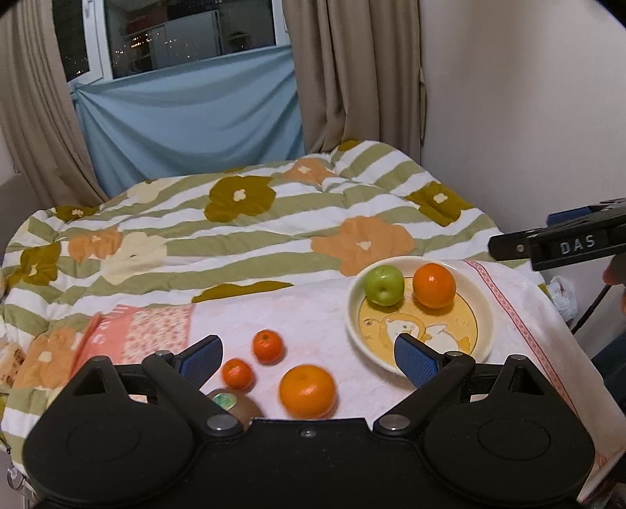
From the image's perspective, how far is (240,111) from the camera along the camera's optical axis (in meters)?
1.286

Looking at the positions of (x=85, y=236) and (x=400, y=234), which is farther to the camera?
(x=85, y=236)

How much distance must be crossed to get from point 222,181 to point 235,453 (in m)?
1.100

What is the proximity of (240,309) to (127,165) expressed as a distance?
139.4 cm

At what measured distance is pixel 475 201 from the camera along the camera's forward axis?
110.9cm

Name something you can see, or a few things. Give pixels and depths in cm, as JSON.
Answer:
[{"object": "orange", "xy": [434, 285], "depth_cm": 34.6}, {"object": "pink cloth", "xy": [313, 313], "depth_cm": 38.8}, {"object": "striped floral quilt", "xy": [235, 235], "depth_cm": 84.5}, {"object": "green apple", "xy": [384, 285], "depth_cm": 35.7}, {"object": "wall", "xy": [528, 118], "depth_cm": 67.0}, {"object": "brown kiwi", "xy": [235, 405], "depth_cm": 25.8}]

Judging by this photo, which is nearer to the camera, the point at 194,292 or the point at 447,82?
the point at 194,292

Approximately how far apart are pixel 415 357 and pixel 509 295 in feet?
1.219

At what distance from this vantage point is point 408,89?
1.182m

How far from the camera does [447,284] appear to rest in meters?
0.345

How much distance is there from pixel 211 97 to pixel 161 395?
1506mm

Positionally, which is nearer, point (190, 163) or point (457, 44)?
point (457, 44)

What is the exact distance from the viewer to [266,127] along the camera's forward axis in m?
1.375

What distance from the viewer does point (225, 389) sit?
10.91 inches

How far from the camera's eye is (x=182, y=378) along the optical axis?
0.081 meters

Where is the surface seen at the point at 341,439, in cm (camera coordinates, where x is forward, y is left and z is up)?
(5.7, -0.7, -3.7)

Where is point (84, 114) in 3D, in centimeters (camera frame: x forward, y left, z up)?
(100.7, 116.0, 81.9)

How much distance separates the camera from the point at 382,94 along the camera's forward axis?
1.193m
